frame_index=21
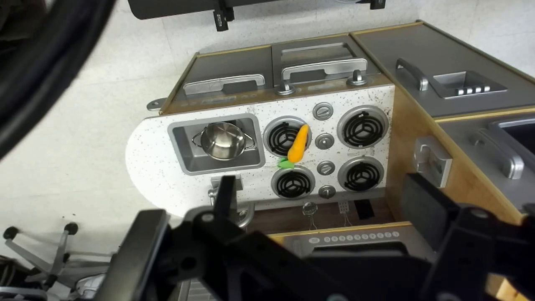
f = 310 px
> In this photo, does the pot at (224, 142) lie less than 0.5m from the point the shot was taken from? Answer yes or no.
no
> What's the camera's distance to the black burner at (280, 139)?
It's 0.85m away.
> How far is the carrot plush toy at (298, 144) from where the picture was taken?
Looks like 0.84m.
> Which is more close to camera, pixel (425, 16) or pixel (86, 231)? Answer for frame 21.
I'd say pixel (425, 16).
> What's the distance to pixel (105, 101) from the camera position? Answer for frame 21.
Somewhere near 1.41m.
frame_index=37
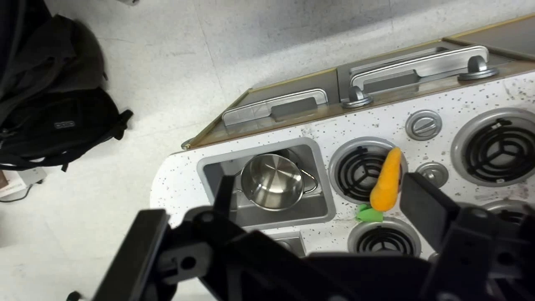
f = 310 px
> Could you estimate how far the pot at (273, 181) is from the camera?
The depth is 0.64m.
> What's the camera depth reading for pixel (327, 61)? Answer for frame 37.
Estimated at 1.04m.
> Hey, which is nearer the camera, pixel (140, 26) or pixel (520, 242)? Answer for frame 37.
Pixel (520, 242) is nearer.
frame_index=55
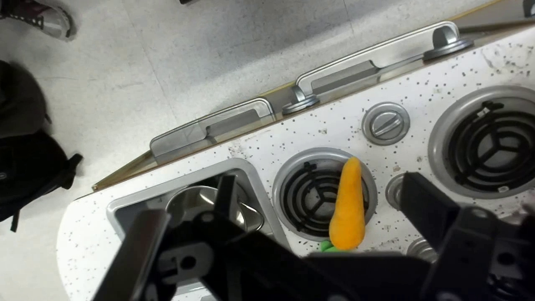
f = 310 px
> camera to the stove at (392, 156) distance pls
I'd say 0.38m.
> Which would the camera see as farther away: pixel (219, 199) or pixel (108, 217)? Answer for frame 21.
Pixel (108, 217), by depth.
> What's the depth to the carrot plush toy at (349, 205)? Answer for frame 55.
0.36m or so.
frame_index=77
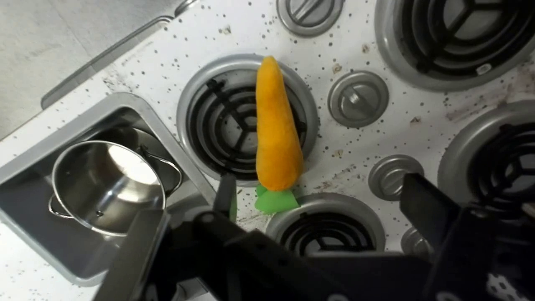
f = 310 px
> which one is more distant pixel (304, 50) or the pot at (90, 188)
The pot at (90, 188), by depth.
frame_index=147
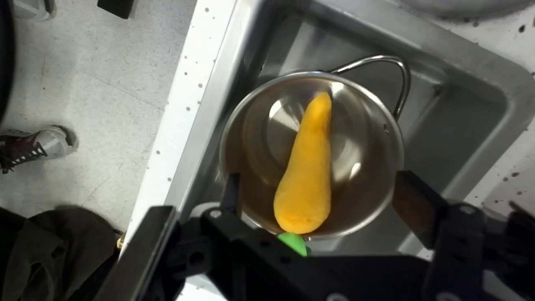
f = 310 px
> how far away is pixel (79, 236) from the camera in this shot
Around 0.88m.
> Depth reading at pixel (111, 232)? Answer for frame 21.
1.87m.
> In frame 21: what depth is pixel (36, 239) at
Roughly 1.93m.
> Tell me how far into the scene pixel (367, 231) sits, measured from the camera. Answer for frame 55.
It's 0.42m away.
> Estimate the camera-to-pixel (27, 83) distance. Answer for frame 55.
The camera is 1.02m from pixel (27, 83).
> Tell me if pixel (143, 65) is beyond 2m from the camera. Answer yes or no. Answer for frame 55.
no
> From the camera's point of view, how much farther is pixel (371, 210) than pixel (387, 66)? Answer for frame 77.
Looks like 0.07m.
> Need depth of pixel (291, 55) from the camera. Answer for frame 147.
Pixel (291, 55) sits about 0.23m away.
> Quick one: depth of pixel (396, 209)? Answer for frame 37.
It's 0.58m away.
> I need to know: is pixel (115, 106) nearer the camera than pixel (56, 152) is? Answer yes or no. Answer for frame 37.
no
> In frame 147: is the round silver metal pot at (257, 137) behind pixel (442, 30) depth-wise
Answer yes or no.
yes
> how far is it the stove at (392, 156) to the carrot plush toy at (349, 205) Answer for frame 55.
About 0.08m, straight-line.
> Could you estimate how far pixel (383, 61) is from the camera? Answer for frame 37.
The camera is 0.87m from pixel (383, 61).
